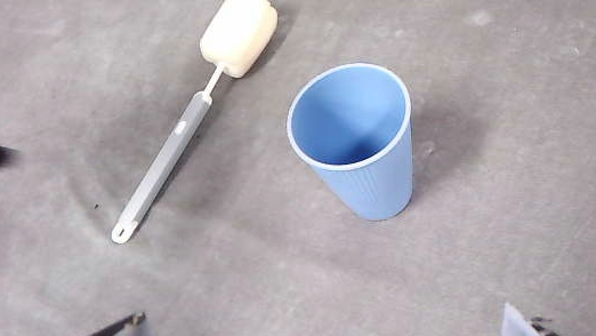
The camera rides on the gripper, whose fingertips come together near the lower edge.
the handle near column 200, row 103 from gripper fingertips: 424 mm.
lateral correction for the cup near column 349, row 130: Right.
